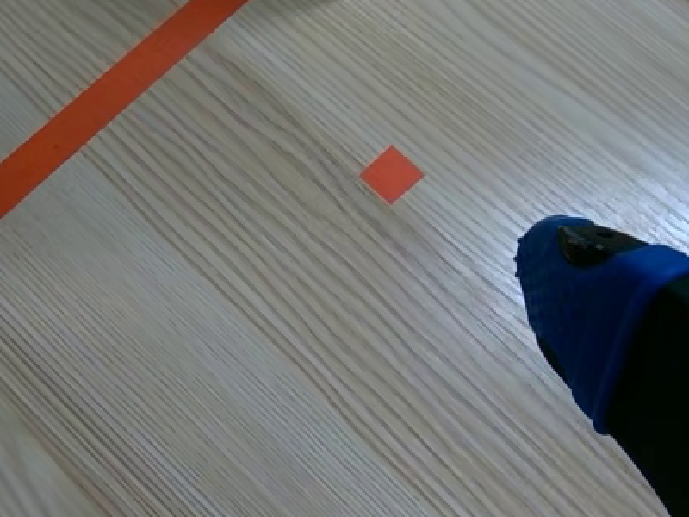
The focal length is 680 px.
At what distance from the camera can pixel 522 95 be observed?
29.7 cm

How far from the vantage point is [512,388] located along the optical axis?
0.266m

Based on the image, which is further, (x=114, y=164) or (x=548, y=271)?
(x=114, y=164)

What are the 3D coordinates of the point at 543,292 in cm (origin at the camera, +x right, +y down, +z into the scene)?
(3.0, 0.5, 10.5)

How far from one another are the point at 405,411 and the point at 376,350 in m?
0.025

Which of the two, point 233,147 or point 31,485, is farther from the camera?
point 233,147

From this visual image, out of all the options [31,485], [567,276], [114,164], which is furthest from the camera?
[114,164]

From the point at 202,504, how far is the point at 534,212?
0.175m

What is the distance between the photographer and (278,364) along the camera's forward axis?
26.6 centimetres

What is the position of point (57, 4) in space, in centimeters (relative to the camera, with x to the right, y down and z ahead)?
(-13.4, -11.9, 30.1)

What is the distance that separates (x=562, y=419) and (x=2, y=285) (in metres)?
0.229

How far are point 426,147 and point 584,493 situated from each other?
0.487 ft

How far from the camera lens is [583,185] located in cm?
28.8

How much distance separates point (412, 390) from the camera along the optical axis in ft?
0.869

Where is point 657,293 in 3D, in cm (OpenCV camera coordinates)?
(3.7, 0.4, 8.2)

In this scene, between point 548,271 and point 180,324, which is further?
point 180,324

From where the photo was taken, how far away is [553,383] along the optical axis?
0.877 feet

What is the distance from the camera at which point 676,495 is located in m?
0.084

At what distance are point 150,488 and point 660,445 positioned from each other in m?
0.211

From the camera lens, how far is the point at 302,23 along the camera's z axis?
30.2 centimetres

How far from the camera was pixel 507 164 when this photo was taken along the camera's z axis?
0.947ft

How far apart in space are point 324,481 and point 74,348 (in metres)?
0.110

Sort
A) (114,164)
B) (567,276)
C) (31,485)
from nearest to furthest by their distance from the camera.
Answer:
(567,276) → (31,485) → (114,164)
